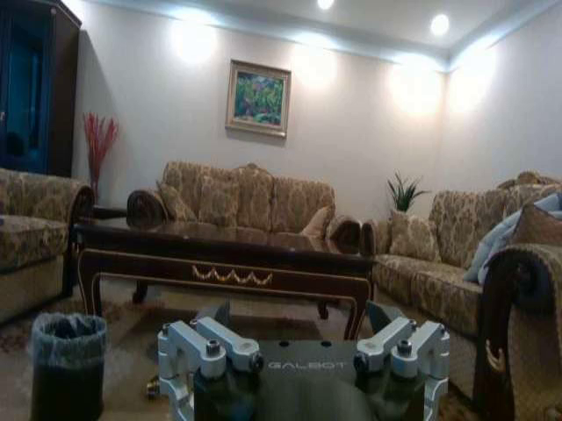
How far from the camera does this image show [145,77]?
3.47 metres

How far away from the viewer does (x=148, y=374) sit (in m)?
1.41

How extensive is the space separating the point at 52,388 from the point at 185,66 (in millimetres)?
3174

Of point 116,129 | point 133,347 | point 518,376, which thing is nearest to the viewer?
point 518,376

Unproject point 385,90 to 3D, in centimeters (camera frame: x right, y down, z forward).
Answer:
(137.4, -126.0, 385.2)

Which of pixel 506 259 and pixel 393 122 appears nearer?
pixel 506 259

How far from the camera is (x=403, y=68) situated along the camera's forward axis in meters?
3.87

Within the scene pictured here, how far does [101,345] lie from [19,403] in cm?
41.3

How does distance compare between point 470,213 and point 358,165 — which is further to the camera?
point 358,165

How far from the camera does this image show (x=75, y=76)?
333.4 centimetres

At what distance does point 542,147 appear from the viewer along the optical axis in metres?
2.51

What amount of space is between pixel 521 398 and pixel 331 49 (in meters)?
3.41

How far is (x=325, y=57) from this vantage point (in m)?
3.75

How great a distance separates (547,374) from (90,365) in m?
1.86

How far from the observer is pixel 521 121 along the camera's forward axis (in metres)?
2.75

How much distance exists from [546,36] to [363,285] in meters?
2.63

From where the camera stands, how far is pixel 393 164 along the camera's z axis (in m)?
3.88

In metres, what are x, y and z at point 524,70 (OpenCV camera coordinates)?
(2.370, -1.060, 2.782)

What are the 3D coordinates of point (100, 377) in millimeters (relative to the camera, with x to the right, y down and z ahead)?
(-715, 479, 1096)

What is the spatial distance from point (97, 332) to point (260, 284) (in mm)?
804

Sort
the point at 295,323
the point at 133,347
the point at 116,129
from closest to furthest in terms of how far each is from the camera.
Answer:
the point at 133,347
the point at 295,323
the point at 116,129

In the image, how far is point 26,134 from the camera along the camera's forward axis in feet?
10.02

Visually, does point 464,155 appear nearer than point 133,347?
No
